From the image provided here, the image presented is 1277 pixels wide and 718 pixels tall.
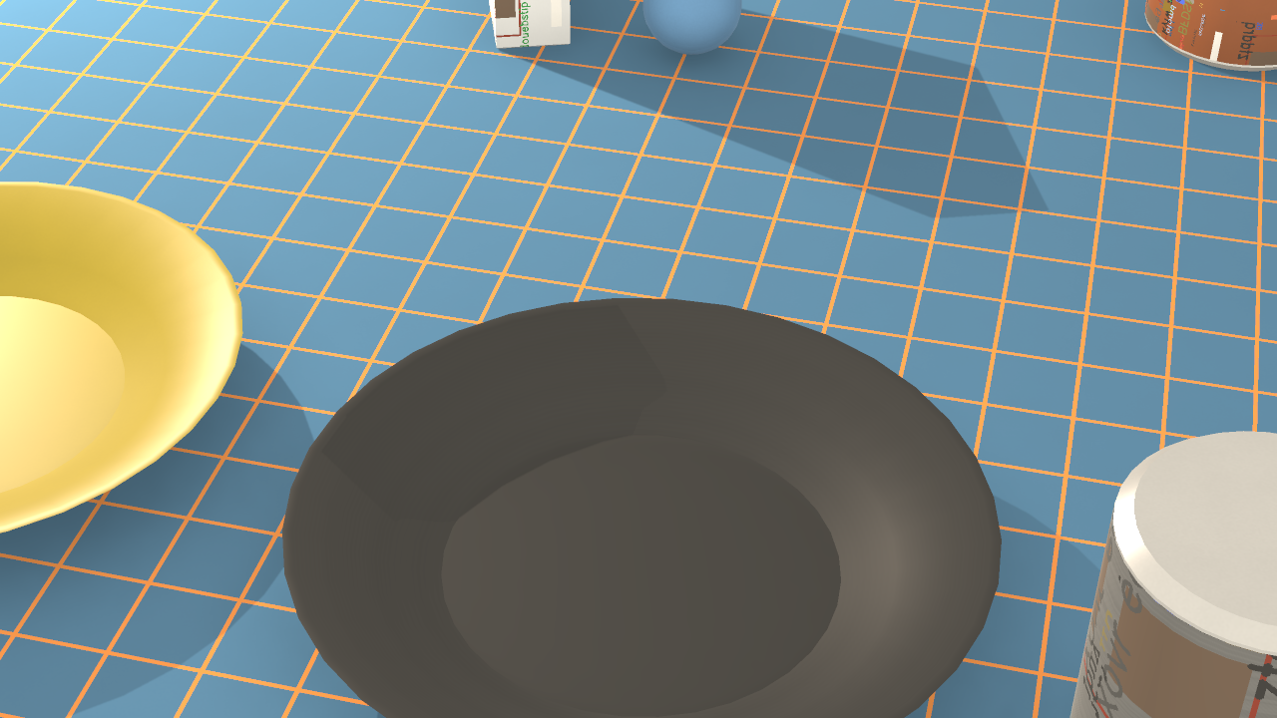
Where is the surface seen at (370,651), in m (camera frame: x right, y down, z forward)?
(-0.073, 0.080, 0.573)

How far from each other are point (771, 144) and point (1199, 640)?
1.236ft

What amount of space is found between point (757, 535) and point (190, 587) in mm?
168

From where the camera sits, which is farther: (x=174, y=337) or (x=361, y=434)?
(x=174, y=337)

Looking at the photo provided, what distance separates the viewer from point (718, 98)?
830 millimetres

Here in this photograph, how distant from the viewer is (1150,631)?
47.5 cm

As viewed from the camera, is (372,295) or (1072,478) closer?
(1072,478)

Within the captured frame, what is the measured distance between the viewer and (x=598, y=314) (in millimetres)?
682

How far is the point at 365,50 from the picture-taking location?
0.855 metres

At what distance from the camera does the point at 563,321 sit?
680 mm

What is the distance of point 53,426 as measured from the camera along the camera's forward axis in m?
0.666

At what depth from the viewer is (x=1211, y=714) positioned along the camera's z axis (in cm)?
47.4

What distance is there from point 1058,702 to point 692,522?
121 mm

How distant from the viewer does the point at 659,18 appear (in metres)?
0.834

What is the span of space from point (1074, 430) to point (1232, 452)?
17.4 cm

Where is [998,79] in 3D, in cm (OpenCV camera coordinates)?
(14.4, -11.2, 84.3)

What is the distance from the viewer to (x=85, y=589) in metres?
0.615

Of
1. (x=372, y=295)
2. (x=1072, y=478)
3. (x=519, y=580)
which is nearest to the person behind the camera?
(x=519, y=580)

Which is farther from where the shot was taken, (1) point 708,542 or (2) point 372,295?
(2) point 372,295

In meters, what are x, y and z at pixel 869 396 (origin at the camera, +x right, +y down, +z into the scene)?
(0.072, 0.012, 0.656)

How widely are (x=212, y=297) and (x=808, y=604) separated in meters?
0.225

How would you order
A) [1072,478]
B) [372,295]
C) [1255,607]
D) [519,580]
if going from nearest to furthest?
[1255,607] < [519,580] < [1072,478] < [372,295]

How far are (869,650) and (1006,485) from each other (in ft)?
0.313
